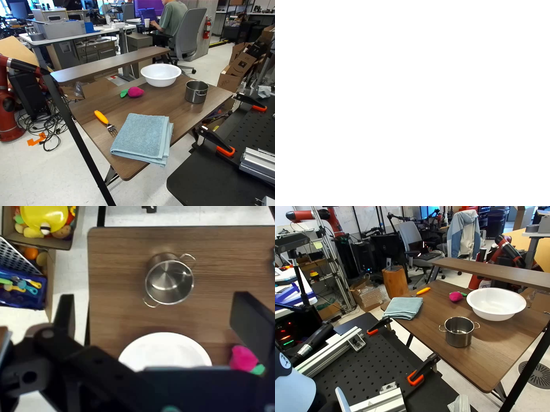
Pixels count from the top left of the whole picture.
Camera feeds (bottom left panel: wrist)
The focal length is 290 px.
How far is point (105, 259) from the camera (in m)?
0.667
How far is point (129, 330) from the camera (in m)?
0.715
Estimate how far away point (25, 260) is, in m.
1.306
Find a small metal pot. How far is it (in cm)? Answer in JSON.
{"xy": [170, 282], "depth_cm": 65.3}
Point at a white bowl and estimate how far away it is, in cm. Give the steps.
Location: (165, 348)
Opposite edges: (120, 353), (203, 348)
Apparent span = √((203 - 120)² + (353 - 348)²) = 83 px
Physical span ≈ 18.6 cm
Distance = focal length × physical span / apparent span = 290 × 18.6 / 83 = 65.0 cm
